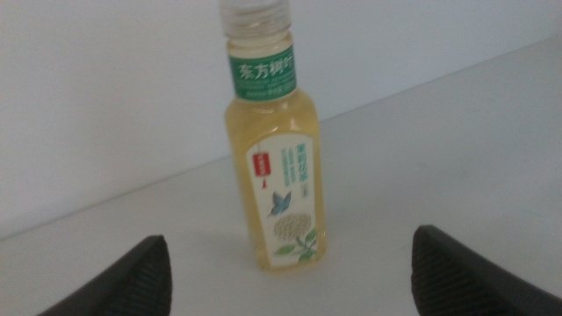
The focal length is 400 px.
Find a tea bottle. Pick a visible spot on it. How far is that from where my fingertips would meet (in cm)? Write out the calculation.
Where the fingertips would meet: pixel (294, 261), depth ≈ 11.9 cm
Tea bottle: pixel (277, 175), depth ≈ 26.6 cm
Ahead = object depth − fingertip depth = 26.6 − 11.9 = 14.7 cm
Right of the fingertips ≈ -0.6 cm
Down from the fingertips ≈ -1.9 cm
Total distance = √(ahead² + right² + down²) = √(14.7² + (-0.6)² + (-1.9)²) = 14.8 cm
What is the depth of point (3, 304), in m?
0.329
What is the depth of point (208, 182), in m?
0.438
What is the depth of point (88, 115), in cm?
37.5
